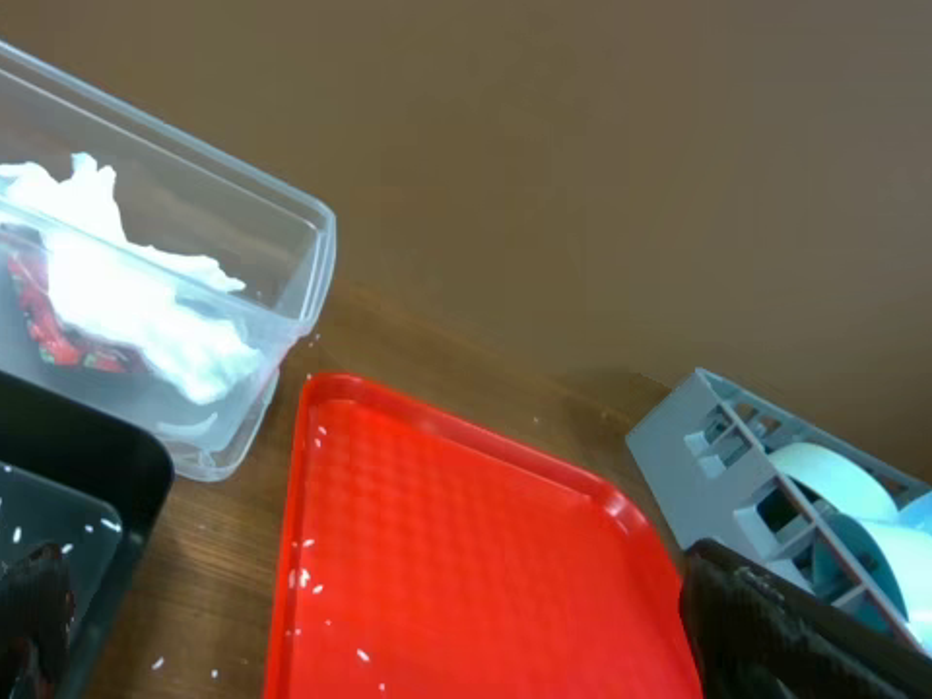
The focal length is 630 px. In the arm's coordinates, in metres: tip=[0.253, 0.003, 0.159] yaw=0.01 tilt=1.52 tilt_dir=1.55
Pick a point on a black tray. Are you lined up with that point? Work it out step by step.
Black tray: at (90, 474)
Going straight down, the gripper lands: below the picture
Offset right in the picture: about -0.062 m
Offset up in the picture: about 0.151 m
Picture right, in the arm's axes = (cos(yaw), sin(yaw)) = (cos(0.01), sin(0.01)) = (1.000, 0.010)
Picture up, in the arm's axes = (-sin(yaw), cos(yaw)) = (-0.010, 1.000)
Move = offset right * picture right + offset up * picture up = -0.062 * (1.000, 0.010) + 0.151 * (-0.010, 1.000) = (-0.064, 0.150) m
Target = tip + move = (0.253, 0.003) + (-0.064, 0.150) = (0.189, 0.153) m
Length of the move = sqrt((-0.064)^2 + 0.150^2) = 0.163 m
Lined up (within 0.02 m)? 0.163 >= 0.02, so no
